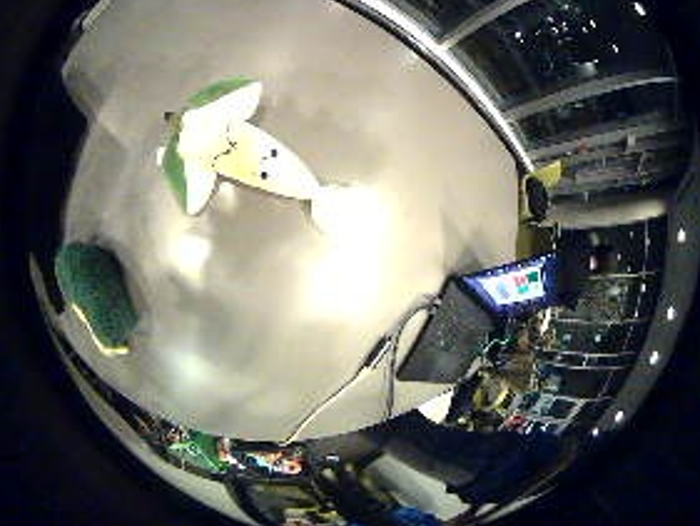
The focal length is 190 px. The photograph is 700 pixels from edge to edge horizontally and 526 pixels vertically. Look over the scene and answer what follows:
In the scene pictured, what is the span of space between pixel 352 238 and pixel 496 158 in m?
0.658

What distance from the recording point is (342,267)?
28.6cm

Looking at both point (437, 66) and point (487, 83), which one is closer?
point (437, 66)

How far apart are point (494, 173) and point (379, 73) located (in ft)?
1.702

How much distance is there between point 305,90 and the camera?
200 mm

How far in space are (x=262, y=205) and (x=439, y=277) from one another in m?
0.370

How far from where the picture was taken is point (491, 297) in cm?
42.7

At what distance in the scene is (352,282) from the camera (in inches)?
11.75

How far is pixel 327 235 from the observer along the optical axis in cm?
26.6

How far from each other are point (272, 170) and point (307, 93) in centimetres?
16.1

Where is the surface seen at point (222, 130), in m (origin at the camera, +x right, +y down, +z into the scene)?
(-0.131, -0.117, 0.131)

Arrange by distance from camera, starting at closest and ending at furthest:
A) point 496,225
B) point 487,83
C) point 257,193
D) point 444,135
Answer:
point 257,193 < point 444,135 < point 496,225 < point 487,83

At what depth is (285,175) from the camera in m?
0.180

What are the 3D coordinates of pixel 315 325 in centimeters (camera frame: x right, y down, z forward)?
(-5.1, 9.4, 28.3)

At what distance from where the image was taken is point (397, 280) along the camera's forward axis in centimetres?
33.9

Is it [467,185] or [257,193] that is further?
[467,185]

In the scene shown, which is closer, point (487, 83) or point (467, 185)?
point (467, 185)

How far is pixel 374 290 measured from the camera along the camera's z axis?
0.320 metres

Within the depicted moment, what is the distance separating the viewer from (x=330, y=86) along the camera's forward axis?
0.213 metres

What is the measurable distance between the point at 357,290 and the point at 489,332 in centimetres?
58.6

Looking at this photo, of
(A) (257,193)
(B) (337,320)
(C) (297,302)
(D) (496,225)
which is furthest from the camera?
(D) (496,225)

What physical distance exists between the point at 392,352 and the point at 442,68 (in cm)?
187.4

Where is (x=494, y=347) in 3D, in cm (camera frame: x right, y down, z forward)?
(50.3, 35.1, 56.5)
